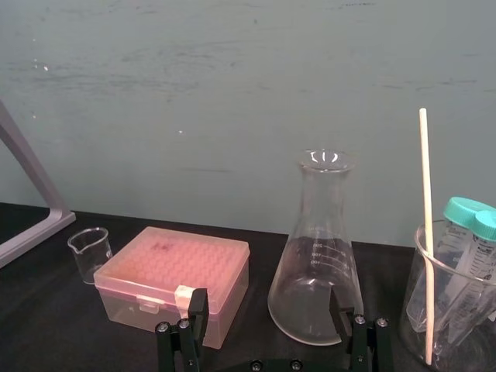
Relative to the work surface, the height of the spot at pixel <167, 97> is 4.9 inches.
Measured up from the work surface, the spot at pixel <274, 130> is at 2.5 inches.
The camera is 9.0 inches above the work surface.
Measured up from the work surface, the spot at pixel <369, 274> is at 0.0 inches.
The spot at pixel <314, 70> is 6.9 inches above the work surface.
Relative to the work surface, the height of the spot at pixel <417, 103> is 4.8 inches.
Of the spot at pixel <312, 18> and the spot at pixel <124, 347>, the spot at pixel <124, 347> is lower.
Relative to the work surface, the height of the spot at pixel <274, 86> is 5.8 inches.
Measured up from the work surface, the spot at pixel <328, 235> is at 3.7 inches.
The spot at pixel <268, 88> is 5.7 inches above the work surface.
